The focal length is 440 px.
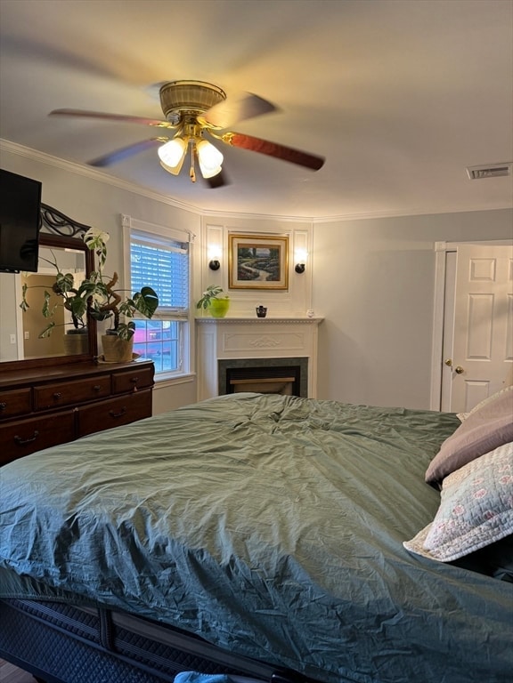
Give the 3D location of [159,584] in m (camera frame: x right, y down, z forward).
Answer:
(-0.26, 0.64, 1.17)

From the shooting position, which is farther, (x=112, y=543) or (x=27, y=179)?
(x=27, y=179)

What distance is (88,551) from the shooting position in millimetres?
1271

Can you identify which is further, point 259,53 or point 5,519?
point 259,53

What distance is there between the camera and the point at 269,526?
47.3 inches

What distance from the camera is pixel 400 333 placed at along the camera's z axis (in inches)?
192

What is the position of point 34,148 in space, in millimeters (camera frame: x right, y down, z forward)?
(-1533, -1330, 3057)

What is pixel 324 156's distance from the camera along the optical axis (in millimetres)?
3113

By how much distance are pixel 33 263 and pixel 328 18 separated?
7.46 feet

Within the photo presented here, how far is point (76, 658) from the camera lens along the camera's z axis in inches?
56.8

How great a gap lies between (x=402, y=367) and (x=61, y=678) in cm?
416

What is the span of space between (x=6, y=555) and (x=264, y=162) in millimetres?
2793

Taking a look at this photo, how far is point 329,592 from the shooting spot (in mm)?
1008

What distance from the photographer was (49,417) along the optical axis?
8.87 ft

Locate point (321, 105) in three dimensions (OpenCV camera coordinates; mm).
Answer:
(340, -1246, 2334)

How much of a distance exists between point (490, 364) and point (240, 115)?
3.36m

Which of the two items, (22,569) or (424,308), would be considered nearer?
(22,569)

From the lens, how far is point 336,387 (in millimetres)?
5199

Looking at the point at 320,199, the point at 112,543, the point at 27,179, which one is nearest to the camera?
the point at 112,543

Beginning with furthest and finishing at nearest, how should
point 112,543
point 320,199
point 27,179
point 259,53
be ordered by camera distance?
point 320,199
point 27,179
point 259,53
point 112,543

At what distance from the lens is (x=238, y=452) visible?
184cm

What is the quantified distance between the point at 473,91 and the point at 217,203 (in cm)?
280

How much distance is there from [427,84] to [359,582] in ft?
7.10
